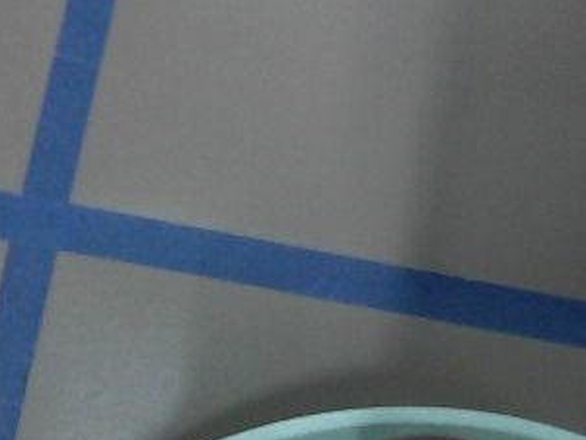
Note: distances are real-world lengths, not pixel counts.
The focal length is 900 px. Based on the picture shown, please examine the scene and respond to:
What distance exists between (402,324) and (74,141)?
7.8 centimetres

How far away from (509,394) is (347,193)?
54mm

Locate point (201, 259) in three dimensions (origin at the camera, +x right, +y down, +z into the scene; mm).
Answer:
(-19, 8, 190)

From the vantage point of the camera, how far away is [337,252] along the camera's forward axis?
190mm

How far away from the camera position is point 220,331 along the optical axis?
18.8 cm

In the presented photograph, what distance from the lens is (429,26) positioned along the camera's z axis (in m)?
0.195

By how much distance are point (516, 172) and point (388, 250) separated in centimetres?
3.3

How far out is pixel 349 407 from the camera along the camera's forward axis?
18.6cm

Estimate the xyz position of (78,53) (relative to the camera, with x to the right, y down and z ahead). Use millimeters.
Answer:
(-45, -35, 193)

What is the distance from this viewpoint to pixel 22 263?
0.620ft

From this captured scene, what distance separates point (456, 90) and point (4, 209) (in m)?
0.098

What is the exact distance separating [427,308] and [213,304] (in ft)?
0.148

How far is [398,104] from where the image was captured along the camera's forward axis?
0.635 ft

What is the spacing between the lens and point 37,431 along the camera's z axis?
7.29 inches

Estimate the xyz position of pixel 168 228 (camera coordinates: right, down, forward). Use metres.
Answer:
(-0.026, 0.002, 0.190)

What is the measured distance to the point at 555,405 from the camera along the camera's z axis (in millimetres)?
187

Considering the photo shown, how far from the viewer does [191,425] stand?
186 millimetres

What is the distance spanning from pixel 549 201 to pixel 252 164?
0.064m
